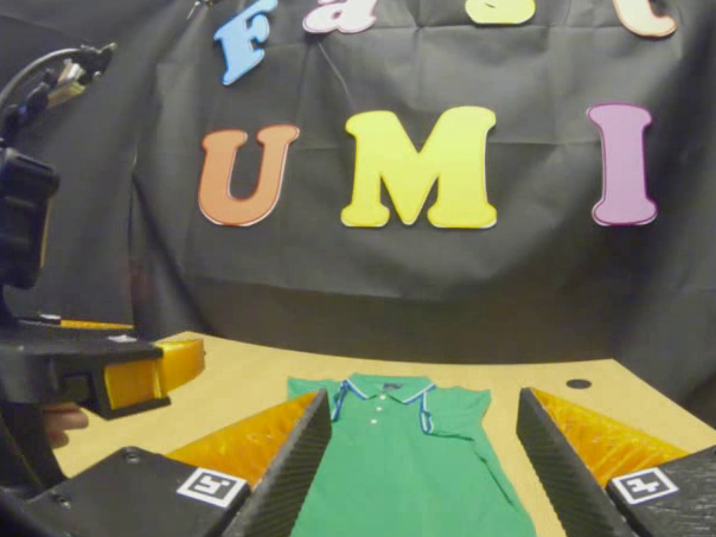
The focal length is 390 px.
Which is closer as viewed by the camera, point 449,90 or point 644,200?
point 644,200

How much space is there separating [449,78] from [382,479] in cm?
92.7

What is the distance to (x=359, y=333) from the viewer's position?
0.867 m

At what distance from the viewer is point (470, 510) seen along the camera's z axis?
34.3cm

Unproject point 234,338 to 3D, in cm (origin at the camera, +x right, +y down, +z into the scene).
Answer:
(-33.6, 21.6, 97.0)

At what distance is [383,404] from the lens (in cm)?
63.0

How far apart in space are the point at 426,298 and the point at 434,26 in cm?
80.1

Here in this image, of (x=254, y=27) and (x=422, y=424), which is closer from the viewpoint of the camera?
(x=422, y=424)

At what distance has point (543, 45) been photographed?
70.4 cm

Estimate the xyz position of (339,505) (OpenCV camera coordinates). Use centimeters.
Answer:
(-3.7, 31.8, 36.7)

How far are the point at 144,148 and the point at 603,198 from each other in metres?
1.296

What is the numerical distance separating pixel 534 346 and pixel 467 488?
19.22 inches

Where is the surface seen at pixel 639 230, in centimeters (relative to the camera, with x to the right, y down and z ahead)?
(59.6, -7.8, 64.6)

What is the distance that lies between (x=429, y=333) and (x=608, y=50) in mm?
907

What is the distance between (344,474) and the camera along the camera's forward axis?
43.1 centimetres

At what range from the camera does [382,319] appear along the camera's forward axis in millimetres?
846

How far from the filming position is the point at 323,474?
0.429 metres

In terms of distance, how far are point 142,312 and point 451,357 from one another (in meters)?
0.917

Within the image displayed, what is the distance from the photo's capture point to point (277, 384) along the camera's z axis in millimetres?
703

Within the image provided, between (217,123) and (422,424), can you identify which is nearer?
(422,424)

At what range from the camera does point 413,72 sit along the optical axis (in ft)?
2.686
